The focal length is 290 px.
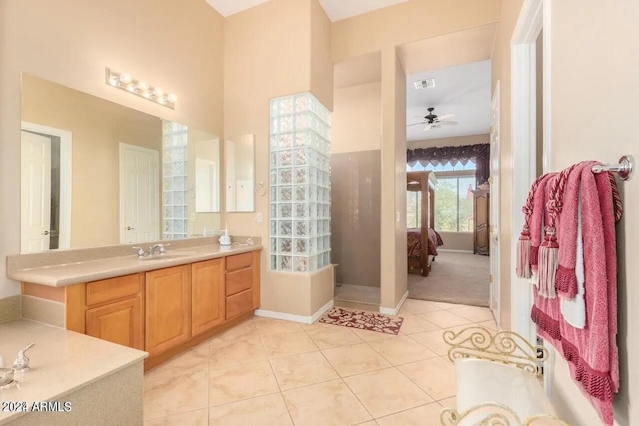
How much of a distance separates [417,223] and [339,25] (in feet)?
19.6

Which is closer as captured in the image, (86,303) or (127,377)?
(127,377)

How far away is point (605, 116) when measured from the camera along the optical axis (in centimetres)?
86

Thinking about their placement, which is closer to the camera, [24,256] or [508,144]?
[24,256]

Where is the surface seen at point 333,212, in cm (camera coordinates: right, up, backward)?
(24, 2, -484)

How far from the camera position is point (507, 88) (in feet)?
7.61

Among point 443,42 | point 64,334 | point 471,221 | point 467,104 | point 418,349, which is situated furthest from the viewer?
point 471,221

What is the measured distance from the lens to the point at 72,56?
2105 millimetres

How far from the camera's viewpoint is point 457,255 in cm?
801

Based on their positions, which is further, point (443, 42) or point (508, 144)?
point (443, 42)

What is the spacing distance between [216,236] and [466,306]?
3253 millimetres

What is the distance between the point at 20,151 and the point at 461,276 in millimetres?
5981

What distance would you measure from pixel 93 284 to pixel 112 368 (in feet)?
2.57

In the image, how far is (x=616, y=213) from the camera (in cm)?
80

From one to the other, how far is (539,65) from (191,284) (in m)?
3.31

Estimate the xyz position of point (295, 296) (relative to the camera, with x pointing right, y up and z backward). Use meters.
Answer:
(-0.27, -0.92, -3.17)

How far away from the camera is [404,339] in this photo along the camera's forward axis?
9.00ft

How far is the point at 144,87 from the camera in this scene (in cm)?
262

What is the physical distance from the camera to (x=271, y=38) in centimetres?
331

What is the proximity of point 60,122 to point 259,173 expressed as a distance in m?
1.73

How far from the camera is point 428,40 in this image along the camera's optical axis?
325 cm

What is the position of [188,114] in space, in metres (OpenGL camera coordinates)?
(-1.41, 1.06, -3.11)

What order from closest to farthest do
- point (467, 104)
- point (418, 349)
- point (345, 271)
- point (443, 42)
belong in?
point (418, 349), point (443, 42), point (345, 271), point (467, 104)
